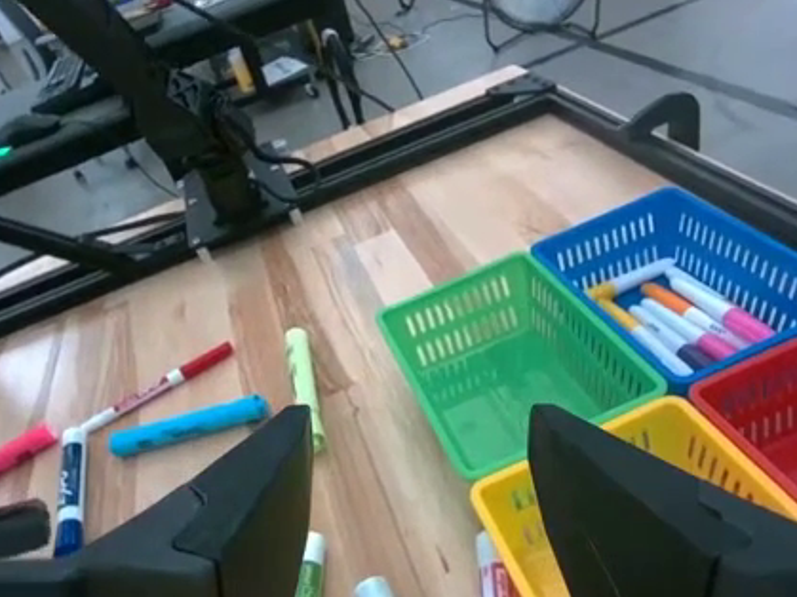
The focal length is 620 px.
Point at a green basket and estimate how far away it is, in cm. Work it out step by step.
Position in the image: (501, 345)
Edge pixels: (419, 399), (597, 318)
Size in the image = √((597 - 419)² + (399 - 318)²) = 196 px
True size ≈ 12.8 cm
Depth = focal length · true size / size in the image = 620 · 12.8 / 196 = 40.5 cm
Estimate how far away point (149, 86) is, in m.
0.55
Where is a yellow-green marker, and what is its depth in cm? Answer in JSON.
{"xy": [293, 337], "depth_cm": 48.5}
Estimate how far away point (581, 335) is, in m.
0.37
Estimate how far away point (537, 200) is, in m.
0.56
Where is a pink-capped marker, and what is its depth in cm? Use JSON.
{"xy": [687, 333], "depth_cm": 37.7}
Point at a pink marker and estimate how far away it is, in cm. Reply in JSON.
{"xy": [729, 314], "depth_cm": 37.0}
